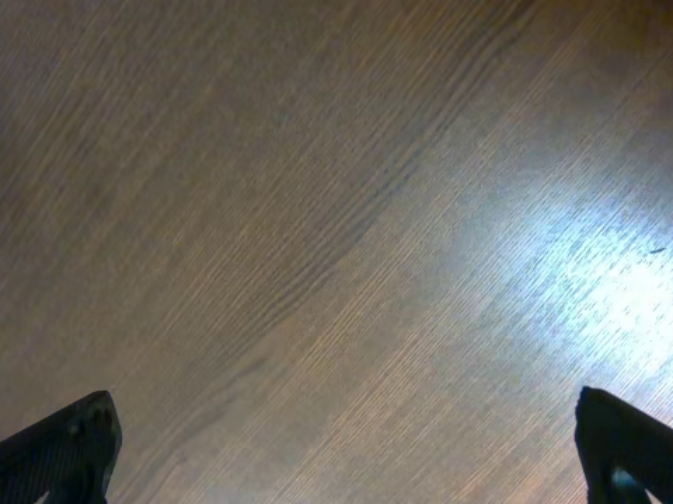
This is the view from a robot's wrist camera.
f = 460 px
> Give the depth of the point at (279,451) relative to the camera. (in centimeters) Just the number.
32.8
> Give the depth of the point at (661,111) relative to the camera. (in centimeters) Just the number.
28.7
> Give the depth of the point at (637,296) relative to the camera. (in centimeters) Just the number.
31.2
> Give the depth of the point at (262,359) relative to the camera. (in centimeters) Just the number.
31.3
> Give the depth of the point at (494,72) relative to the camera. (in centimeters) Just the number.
27.9
